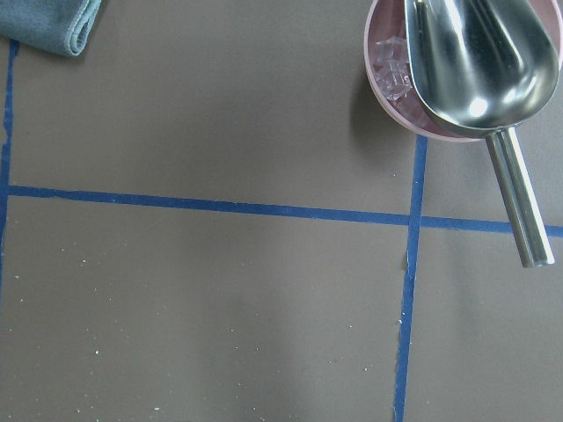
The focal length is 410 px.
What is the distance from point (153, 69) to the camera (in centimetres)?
39.3

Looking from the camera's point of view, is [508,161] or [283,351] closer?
[508,161]

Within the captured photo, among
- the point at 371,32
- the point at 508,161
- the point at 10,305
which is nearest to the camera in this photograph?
the point at 508,161

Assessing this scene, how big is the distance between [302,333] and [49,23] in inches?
14.81

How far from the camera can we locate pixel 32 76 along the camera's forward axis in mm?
399

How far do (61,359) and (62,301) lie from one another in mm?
58

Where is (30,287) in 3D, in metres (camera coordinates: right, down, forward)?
(-0.250, 0.078, 0.403)

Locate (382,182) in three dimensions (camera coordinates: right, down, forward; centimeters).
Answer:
(9.4, -2.6, 38.3)

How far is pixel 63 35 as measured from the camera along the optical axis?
0.372 meters

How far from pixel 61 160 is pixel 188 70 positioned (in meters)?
0.153

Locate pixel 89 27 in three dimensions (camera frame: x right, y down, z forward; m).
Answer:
(-0.186, -0.175, 0.391)

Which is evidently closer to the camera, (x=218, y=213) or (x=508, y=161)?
(x=508, y=161)

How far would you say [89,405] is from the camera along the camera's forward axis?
0.401m

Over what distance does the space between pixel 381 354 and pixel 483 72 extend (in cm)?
25.9

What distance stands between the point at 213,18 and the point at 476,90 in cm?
24.8

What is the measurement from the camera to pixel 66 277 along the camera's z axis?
40.1 centimetres

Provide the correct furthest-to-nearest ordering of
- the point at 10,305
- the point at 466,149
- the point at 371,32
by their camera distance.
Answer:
the point at 10,305 > the point at 466,149 > the point at 371,32

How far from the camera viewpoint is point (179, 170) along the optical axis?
0.393 meters

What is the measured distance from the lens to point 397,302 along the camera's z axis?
15.12 inches

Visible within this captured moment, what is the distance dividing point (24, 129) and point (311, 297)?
32.7cm

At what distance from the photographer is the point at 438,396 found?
1.256 ft

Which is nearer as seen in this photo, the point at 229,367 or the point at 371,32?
the point at 371,32

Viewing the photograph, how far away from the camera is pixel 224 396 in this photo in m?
0.394
